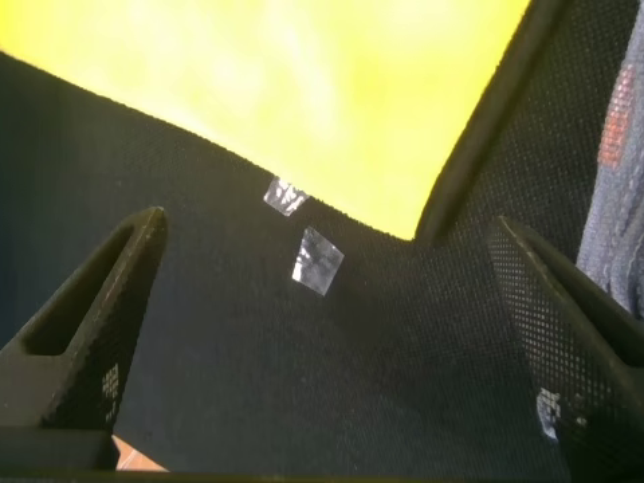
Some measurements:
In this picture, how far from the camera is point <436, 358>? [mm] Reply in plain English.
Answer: Seen from the camera, point <436, 358> lies at a depth of 193 mm.
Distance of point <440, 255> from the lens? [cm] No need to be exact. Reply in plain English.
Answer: From the lens, point <440, 255> is about 18 cm away.
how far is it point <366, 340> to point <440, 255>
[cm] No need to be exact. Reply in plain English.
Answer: The vector from point <366, 340> to point <440, 255> has a length of 5 cm.
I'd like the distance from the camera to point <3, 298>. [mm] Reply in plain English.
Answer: Seen from the camera, point <3, 298> lies at a depth of 276 mm.
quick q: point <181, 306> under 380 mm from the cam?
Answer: Yes
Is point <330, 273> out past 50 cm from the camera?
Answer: No
